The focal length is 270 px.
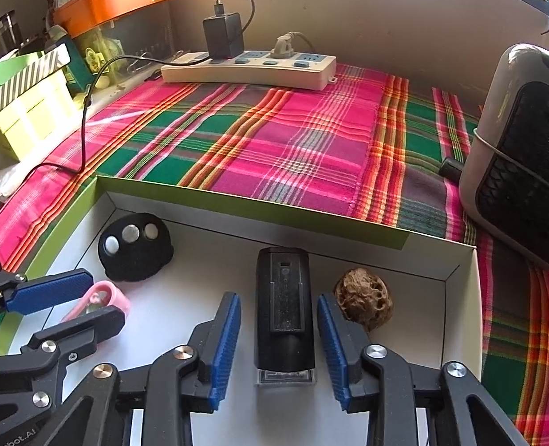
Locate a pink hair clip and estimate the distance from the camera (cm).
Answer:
(101, 296), 12.8 cm

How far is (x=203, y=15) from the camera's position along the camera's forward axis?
1.379ft

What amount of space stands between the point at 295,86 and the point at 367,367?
0.30m

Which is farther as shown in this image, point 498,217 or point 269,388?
point 498,217

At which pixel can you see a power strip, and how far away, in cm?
(250,67), 29.9 cm

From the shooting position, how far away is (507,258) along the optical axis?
138 millimetres

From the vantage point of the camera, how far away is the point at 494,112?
10.9 centimetres

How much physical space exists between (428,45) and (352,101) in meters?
0.20

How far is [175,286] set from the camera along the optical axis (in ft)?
0.48

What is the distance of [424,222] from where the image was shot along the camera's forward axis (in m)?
0.16

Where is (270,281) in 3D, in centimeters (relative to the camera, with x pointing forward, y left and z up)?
(12.1, 0.2, -2.6)

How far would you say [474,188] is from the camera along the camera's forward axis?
139 mm

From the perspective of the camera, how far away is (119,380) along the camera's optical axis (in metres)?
0.06

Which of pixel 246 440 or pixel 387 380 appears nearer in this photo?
pixel 387 380

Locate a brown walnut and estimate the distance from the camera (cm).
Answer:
(364, 300), 10.6 cm

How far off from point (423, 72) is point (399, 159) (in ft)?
0.85

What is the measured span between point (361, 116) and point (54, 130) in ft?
1.56

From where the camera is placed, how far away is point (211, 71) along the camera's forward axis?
32.3 cm

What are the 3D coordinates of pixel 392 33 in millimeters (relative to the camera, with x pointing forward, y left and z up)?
(317, -181, 293)

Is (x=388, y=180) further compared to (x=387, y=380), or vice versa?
(x=388, y=180)
